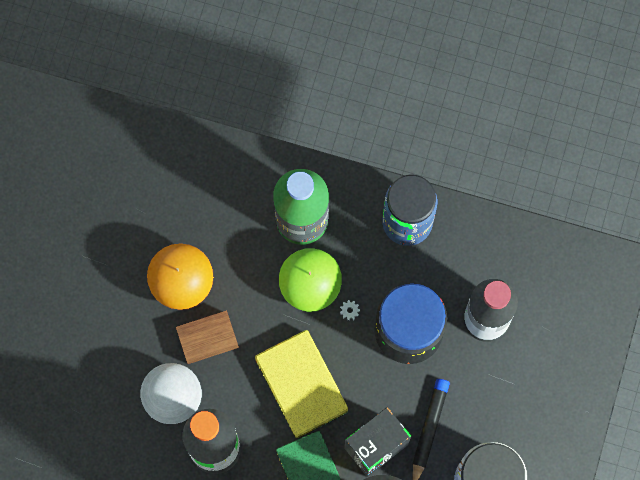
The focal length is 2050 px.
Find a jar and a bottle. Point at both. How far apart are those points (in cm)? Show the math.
Jar: pixel (410, 323), depth ≈ 236.1 cm
Bottle: pixel (301, 206), depth ≈ 234.7 cm
Difference in the image plane ≈ 18.4 cm
Depth difference = 236.1 − 234.7 = 1.4 cm
Total distance = √(difference in the image plane² + depth difference²) = √(18.4² + 1.4²) = 18.5 cm
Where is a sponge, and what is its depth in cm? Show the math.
Location: (301, 384)
Opposite edges: (280, 343), (322, 425)
Span in the image = √((322 − 280)² + (425 − 343)²) = 92 px
True span ≈ 11.0 cm
Depth = focal length × true span / span in the image = 2050 × 11.0 / 92 = 245.1 cm
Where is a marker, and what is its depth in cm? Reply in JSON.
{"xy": [429, 427], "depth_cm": 242.5}
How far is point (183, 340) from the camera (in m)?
2.441
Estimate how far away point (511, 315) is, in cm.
234.9
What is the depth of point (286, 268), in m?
2.424
